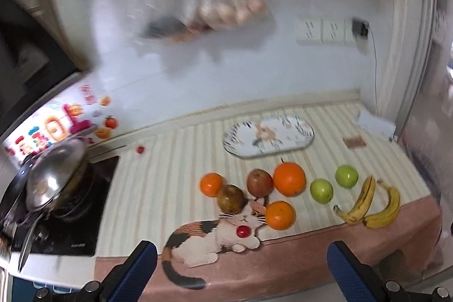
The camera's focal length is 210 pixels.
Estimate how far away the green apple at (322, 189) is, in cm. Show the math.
True size ≈ 5.2 cm
Edges: (313, 198), (330, 182)
Apparent size = √((330 - 313)² + (198 - 182)²) = 23 px
Distance from the camera = focal length × true size / apparent size = 210 × 5.2 / 23 = 47.5 cm
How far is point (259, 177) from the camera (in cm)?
46.1
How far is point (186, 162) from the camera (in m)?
0.611
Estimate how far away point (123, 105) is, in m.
0.615
